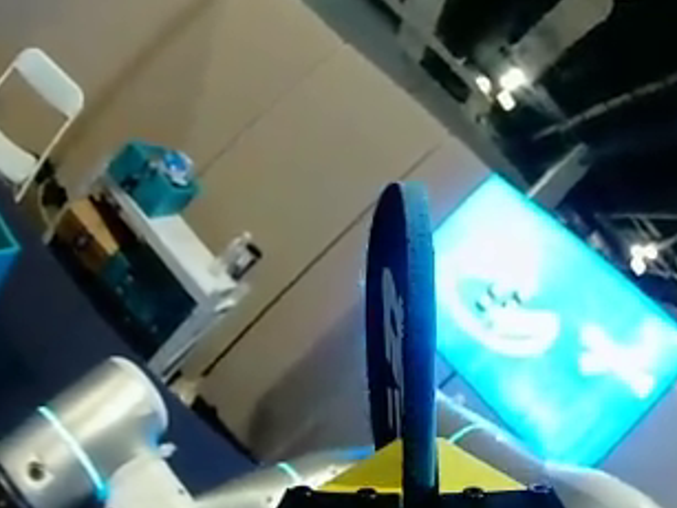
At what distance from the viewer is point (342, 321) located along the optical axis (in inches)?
82.32

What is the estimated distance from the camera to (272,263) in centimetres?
217.2

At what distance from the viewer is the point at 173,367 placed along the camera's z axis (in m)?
1.990

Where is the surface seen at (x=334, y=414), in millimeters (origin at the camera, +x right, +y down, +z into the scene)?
(-36, 731, 2062)

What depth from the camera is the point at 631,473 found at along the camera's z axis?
6.036 feet

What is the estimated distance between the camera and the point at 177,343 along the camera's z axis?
179.0 centimetres

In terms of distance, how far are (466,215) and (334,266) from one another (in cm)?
66.6

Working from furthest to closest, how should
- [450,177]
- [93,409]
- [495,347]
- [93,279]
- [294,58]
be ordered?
[294,58]
[450,177]
[93,279]
[495,347]
[93,409]

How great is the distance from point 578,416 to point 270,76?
207.6 cm

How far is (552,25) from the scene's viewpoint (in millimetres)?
5034

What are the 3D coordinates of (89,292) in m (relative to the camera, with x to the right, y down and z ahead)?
(-1.039, 0.150, 1.730)

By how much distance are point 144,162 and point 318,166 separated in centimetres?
83.1

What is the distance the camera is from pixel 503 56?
6235mm

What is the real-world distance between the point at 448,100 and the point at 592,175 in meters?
2.917

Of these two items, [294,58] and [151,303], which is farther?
[294,58]

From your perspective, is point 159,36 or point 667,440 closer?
point 667,440

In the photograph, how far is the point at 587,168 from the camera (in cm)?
643.7

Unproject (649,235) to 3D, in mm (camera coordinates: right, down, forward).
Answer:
(4896, -326, 6226)

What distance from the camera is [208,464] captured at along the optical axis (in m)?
0.836

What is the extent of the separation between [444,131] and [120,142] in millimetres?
1761

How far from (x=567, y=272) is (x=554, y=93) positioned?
568.9cm

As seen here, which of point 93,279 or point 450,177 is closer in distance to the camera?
point 93,279

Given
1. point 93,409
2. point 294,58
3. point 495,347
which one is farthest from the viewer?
point 294,58
